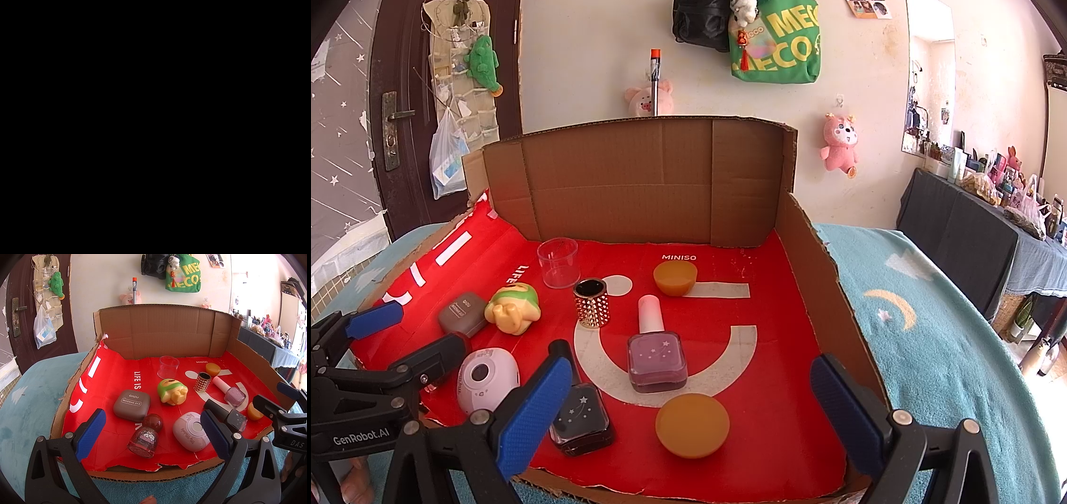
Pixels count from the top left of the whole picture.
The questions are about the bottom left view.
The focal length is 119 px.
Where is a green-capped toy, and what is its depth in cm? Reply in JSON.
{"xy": [172, 391], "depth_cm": 16.1}
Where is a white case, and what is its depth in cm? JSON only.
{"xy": [189, 433], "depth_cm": 11.6}
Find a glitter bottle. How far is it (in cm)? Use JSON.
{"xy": [144, 438], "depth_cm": 10.9}
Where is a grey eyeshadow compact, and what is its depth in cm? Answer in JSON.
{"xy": [131, 404], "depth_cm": 15.8}
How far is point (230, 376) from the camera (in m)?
0.25
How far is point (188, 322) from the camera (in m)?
0.25
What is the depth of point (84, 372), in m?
0.16
